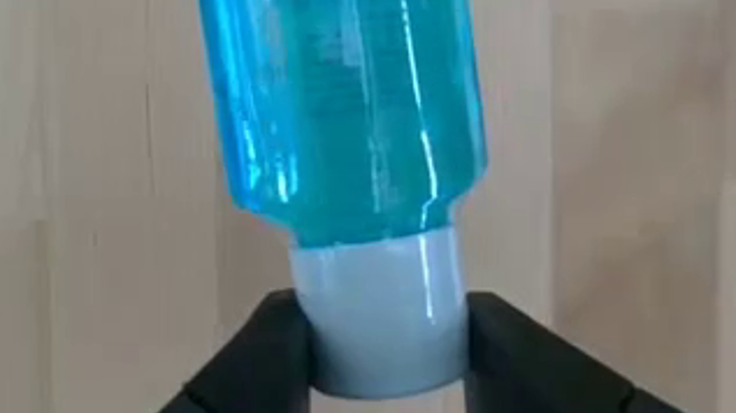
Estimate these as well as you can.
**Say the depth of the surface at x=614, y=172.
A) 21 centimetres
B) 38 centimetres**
A)

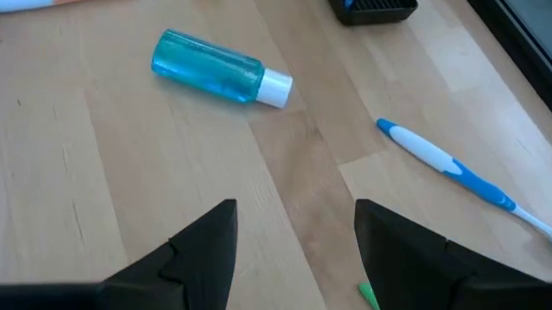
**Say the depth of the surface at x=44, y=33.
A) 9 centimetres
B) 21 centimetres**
B)

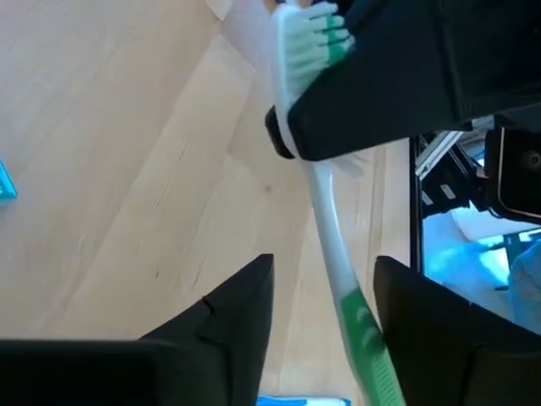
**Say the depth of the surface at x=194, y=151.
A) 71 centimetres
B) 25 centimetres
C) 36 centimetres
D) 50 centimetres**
B)

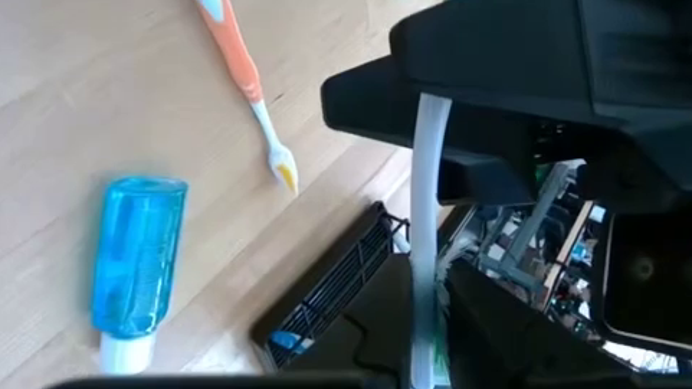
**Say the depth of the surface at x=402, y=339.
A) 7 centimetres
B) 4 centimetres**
A)

